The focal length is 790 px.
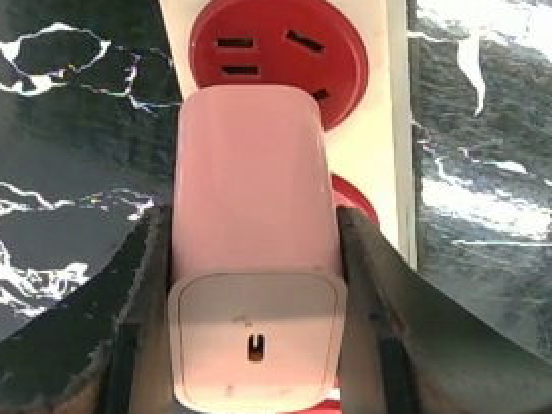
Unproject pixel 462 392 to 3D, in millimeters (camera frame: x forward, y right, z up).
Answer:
(65, 15, -15)

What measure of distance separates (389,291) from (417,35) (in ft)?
0.311

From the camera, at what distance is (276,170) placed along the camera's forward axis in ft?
0.438

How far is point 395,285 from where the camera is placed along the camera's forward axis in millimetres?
103

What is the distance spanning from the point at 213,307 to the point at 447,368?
5.7 centimetres

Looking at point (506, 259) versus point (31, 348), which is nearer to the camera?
point (31, 348)

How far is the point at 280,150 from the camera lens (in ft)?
0.447

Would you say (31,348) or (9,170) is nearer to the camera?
(31,348)

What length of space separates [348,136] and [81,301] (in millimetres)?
81

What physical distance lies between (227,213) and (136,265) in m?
0.021

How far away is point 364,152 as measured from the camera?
0.548ft

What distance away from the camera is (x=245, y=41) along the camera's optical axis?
15.1cm

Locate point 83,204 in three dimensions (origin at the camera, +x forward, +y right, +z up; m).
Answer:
(0.248, -0.060, 0.001)

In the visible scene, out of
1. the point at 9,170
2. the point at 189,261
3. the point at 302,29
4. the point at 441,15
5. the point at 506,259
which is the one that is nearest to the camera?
the point at 189,261

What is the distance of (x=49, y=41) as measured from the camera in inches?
8.07

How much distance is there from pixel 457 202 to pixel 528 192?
0.060 ft

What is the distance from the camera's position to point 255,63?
0.154 meters

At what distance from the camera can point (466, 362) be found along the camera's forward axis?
78mm

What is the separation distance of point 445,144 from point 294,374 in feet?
0.285

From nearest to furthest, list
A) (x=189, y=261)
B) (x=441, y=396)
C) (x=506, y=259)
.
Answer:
(x=441, y=396) → (x=189, y=261) → (x=506, y=259)

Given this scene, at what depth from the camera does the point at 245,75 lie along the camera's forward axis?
156mm

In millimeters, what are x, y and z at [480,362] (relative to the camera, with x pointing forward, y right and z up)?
(78, 20, -15)

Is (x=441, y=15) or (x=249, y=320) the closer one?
(x=249, y=320)
